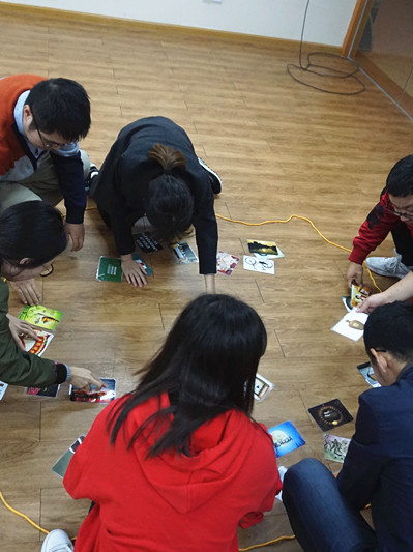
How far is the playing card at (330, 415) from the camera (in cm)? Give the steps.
Edges: (314, 421), (346, 408)
True size: about 12.6 cm
Apparent size = sqrt((346 - 314)^2 + (421 - 408)^2) = 35 px
Focal length: about 550 px
Depth = focal length * true size / apparent size = 550 * 12.6 / 35 = 198.0 cm
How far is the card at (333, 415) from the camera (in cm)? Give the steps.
Edges: (314, 421), (346, 408)
True size: about 12.6 cm
Apparent size = sqrt((346 - 314)^2 + (421 - 408)^2) = 35 px
Depth = focal length * true size / apparent size = 550 * 12.6 / 35 = 198.0 cm
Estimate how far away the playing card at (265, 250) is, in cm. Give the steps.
Edges: (248, 250), (283, 254)
True size: about 17.4 cm
Apparent size = sqrt((283 - 248)^2 + (254 - 250)^2) = 35 px
Depth = focal length * true size / apparent size = 550 * 17.4 / 35 = 273.4 cm
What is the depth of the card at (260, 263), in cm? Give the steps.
Edges: (242, 261), (275, 268)
True size: about 15.7 cm
Apparent size = sqrt((275 - 242)^2 + (268 - 261)^2) = 34 px
Depth = focal length * true size / apparent size = 550 * 15.7 / 34 = 254.0 cm
